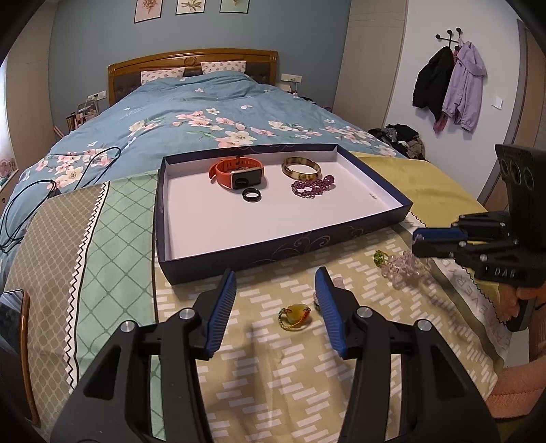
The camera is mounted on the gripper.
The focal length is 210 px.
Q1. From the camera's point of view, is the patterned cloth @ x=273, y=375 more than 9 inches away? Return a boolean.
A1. false

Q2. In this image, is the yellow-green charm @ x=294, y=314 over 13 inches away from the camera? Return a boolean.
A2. false

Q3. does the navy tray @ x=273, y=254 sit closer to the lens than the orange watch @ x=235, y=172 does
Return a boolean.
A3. true

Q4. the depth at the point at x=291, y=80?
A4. 80.3 inches.

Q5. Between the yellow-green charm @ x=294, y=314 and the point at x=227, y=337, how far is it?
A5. Best guess: 2.0 inches.

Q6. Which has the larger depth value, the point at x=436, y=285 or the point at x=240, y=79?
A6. That would be the point at x=240, y=79.

